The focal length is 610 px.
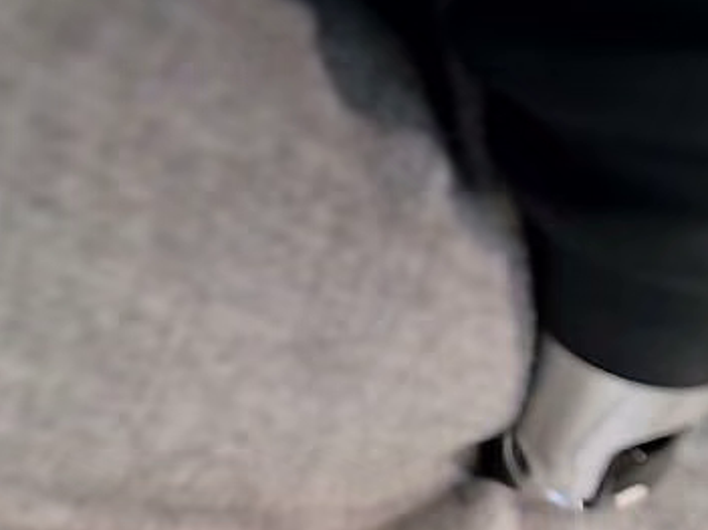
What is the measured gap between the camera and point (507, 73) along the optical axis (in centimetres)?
5.5

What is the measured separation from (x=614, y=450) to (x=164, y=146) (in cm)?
6.0

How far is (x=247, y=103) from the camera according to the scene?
6.8cm

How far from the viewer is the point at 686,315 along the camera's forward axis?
0.055 meters

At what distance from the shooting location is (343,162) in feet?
0.210

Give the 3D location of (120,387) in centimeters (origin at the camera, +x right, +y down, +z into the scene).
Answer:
(-3.0, 1.6, 8.0)

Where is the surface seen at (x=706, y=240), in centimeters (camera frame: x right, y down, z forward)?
(3.1, -0.2, 5.1)

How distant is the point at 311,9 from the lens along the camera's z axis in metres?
0.061

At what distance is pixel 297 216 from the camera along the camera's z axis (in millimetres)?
78

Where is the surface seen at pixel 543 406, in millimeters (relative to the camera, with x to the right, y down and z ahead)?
(22, 16, 67)

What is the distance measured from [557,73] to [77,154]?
4.1cm

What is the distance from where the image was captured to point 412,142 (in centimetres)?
6.5

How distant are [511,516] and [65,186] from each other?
70 mm

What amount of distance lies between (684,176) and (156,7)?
0.156 feet

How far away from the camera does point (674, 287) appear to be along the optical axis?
55mm

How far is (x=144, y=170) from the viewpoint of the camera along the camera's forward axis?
7.0cm
